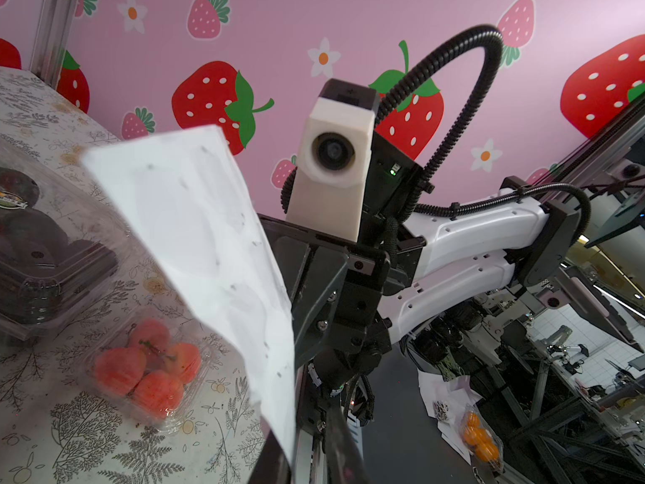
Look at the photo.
Compute the depth of the small box at (145, 366) in camera coordinates. (Unit: millimeters) Roughly is fine.
Answer: 262
How far the fingers are from the label in millimeters? Roughly is fine.
Answer: 321
